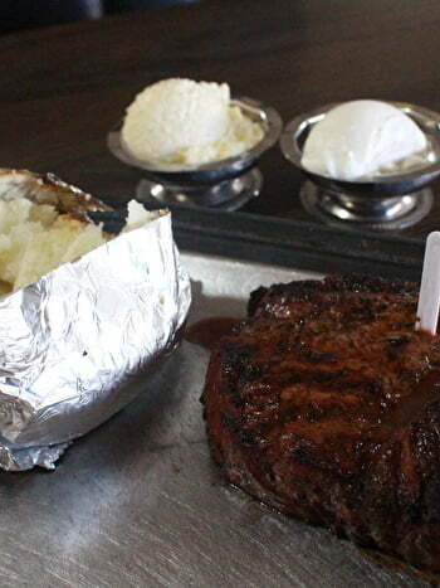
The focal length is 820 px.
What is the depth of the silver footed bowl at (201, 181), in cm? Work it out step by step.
Endpoints: (113, 156), (282, 119)
Real size ≈ 8.5 cm
Size in the image = sqrt((282 - 113)^2 + (156 - 119)^2) = 173 px
Distance = focal length * real size / size in the image = 820 * 8.5 / 173 = 40.3 cm
